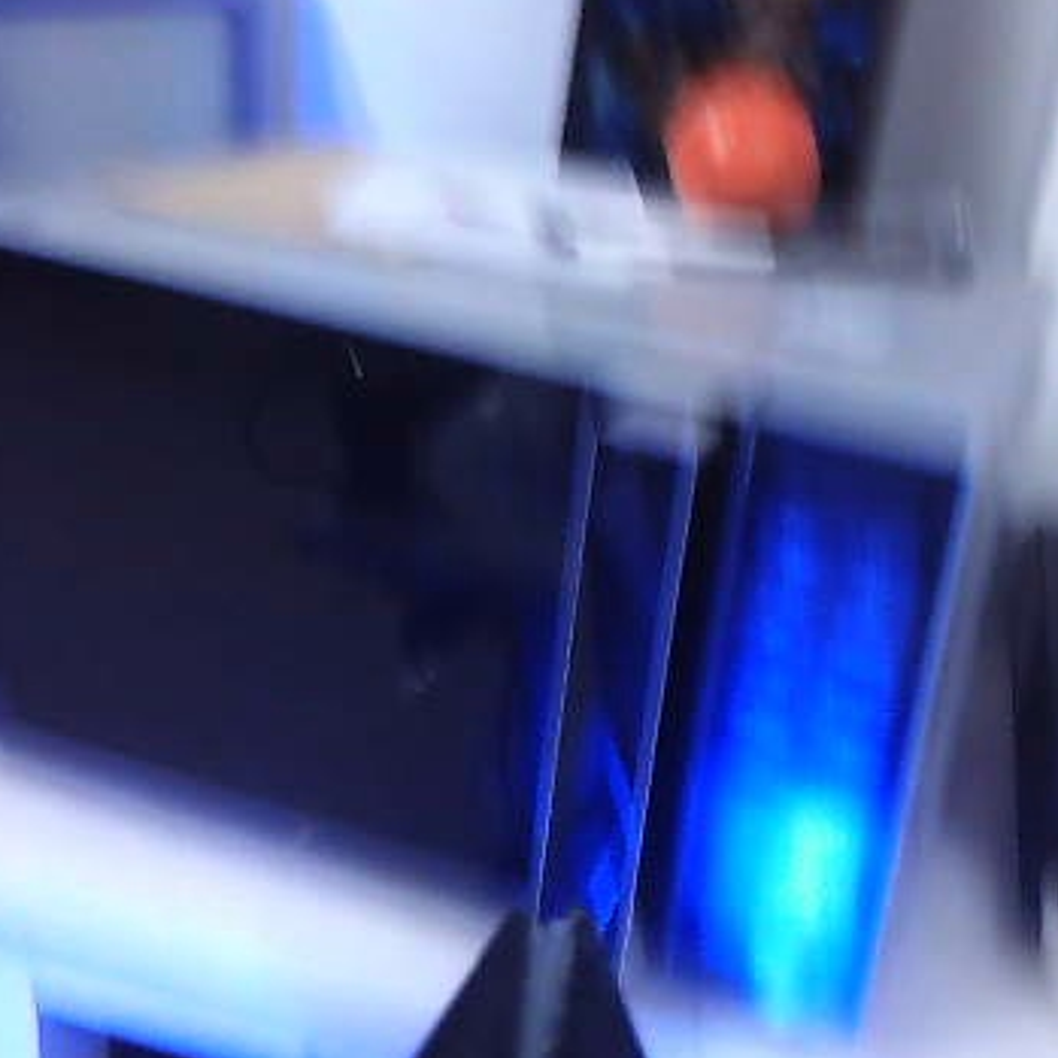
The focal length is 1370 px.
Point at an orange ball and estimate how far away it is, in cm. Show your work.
Pixel: (741, 147)
Edges: (665, 145), (816, 145)
Size in the image = 816 - 665 = 151 px
Actual size: about 7.6 cm
Distance = focal length * actual size / size in the image = 1370 * 7.6 / 151 = 69.0 cm
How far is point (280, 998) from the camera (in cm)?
56.6
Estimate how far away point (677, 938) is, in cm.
52.7
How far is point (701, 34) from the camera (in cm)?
94.2
